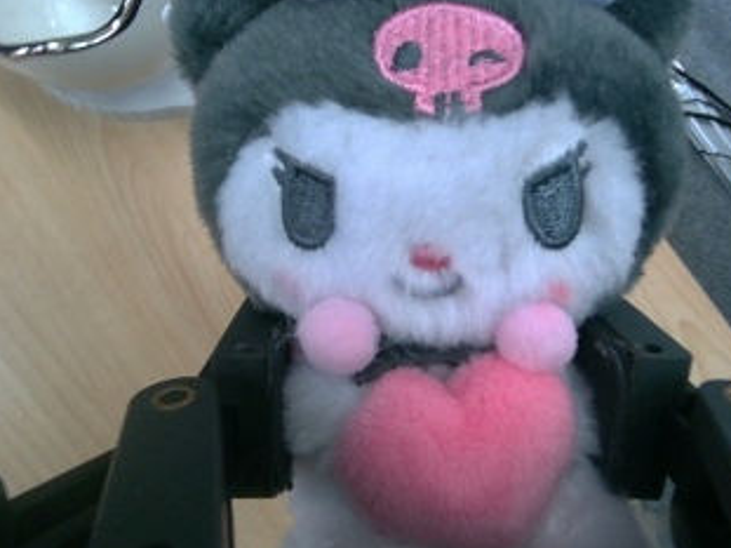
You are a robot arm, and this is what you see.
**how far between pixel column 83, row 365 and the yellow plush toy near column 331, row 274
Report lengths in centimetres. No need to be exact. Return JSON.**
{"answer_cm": null}

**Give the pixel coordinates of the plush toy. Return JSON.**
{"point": [428, 264]}

